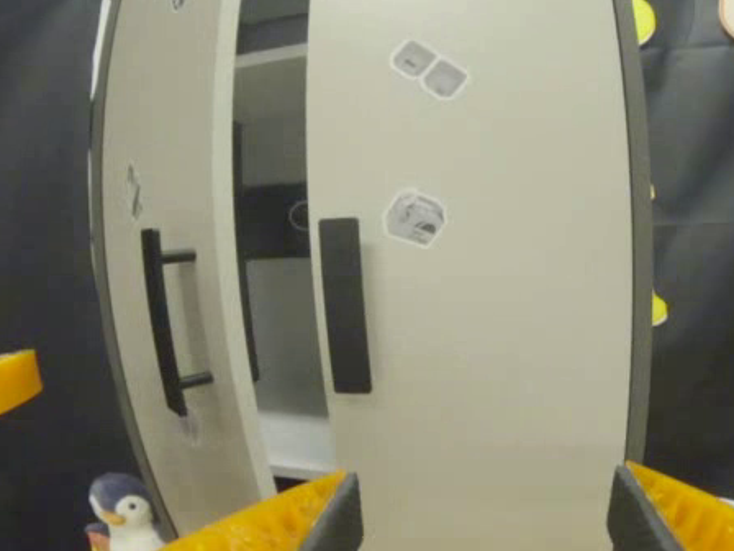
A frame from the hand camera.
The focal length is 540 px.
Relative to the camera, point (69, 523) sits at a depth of 104 cm.
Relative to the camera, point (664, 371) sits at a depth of 83 cm.
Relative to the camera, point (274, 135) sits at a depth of 71 cm.
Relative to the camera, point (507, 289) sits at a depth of 38 cm.
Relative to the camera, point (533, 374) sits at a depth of 38 cm.
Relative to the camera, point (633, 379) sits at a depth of 37 cm.
